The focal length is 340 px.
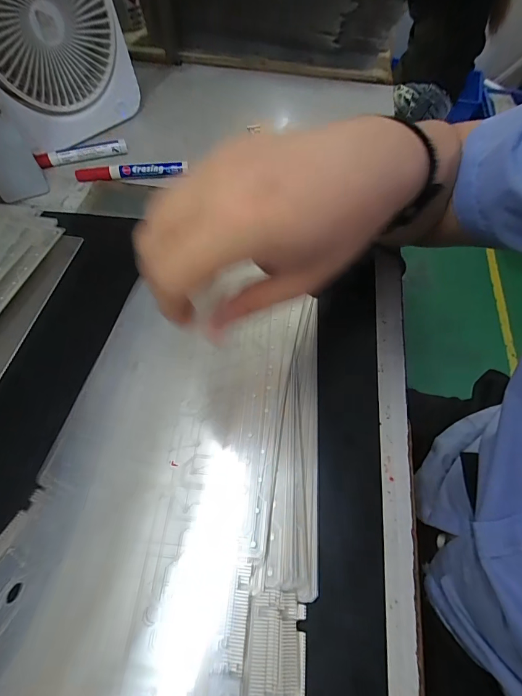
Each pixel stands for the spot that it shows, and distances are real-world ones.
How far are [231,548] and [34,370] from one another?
0.506 meters

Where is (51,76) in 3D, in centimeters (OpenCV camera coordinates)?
(-26.2, -34.0, 43.1)

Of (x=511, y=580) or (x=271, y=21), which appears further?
(x=271, y=21)

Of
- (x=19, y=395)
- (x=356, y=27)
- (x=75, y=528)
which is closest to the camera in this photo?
(x=75, y=528)

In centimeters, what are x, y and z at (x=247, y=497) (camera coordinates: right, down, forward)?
(-0.9, 9.7, 22.3)

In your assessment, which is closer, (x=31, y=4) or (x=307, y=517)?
(x=307, y=517)

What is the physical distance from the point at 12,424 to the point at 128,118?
507 mm

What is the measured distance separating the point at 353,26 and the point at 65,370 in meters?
0.817

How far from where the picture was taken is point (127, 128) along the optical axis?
524 millimetres

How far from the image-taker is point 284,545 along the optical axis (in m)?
0.218

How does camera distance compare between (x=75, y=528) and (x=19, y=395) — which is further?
(x=19, y=395)

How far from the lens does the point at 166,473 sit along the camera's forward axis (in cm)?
23.3

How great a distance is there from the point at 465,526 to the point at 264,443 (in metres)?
0.276

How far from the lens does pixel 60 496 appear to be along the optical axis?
20.2 cm

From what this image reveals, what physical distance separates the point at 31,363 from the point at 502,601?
661mm

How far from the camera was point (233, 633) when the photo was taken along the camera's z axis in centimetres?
18.9

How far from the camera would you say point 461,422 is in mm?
465

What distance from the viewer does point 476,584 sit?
0.348 m

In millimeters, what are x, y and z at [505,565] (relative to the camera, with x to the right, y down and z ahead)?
(207, 184, 292)

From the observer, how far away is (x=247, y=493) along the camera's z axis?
0.224m

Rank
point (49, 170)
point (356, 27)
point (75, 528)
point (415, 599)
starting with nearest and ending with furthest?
point (75, 528), point (415, 599), point (49, 170), point (356, 27)

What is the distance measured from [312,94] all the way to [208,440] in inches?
26.13

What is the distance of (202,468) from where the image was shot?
0.233m
